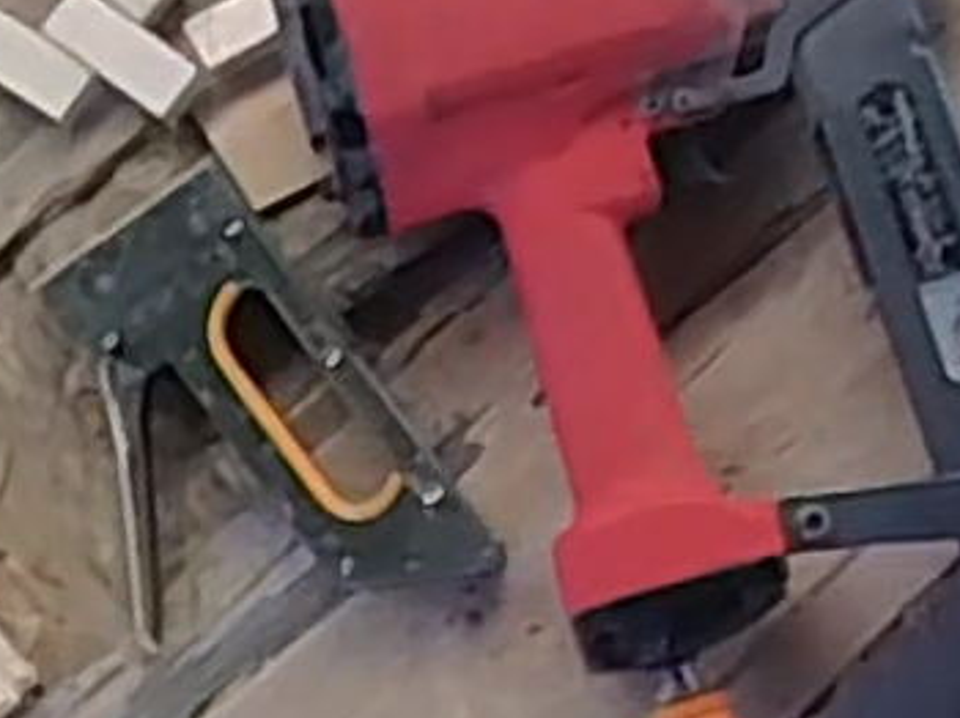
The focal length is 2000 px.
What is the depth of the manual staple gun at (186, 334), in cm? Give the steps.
Opposite edges: (188, 172), (479, 585)
Physical size ~ 17.9 cm
Size in pixels = sqrt((479 - 188)**2 + (585 - 172)**2) = 505 px
Distance = focal length * physical size / size in pixels = 2000 * 17.9 / 505 = 70.9 cm
